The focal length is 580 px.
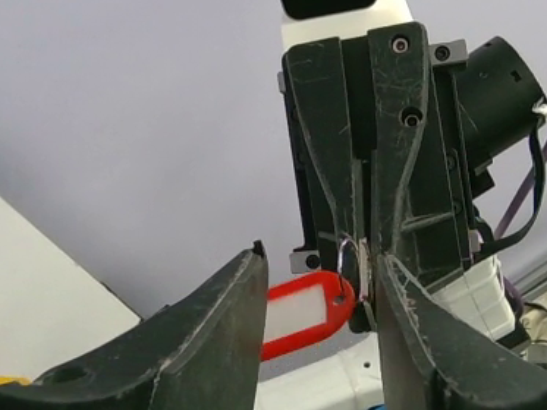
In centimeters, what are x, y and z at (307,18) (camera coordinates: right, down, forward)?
(1.5, -8.2, 25.2)

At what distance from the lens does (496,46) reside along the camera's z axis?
0.293m

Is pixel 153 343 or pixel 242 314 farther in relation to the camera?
pixel 242 314

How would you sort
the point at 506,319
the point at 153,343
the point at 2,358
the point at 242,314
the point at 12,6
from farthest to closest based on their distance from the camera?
the point at 12,6 > the point at 2,358 > the point at 506,319 > the point at 242,314 > the point at 153,343

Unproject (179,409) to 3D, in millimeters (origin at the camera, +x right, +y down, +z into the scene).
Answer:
(-11, 25, 72)

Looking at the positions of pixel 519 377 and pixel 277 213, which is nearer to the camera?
pixel 519 377

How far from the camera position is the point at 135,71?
735 millimetres

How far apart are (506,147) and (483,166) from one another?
0.019 metres

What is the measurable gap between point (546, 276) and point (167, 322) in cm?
76.2

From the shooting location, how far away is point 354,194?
188mm

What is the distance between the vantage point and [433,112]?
22.2cm

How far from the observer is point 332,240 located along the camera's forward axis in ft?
0.706

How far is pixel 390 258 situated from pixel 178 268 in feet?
2.385

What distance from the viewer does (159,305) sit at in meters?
0.861

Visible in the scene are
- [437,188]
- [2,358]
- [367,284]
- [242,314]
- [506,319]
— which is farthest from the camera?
[2,358]

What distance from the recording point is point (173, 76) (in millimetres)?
734

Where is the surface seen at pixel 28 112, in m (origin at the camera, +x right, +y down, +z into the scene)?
(-0.309, -0.119, 0.767)

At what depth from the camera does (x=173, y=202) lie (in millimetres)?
800

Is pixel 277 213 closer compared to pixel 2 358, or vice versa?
pixel 2 358

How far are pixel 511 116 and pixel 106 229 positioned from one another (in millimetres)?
645

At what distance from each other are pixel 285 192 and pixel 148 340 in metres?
0.689

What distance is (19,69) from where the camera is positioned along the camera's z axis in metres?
0.747

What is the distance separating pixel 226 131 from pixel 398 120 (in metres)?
0.564
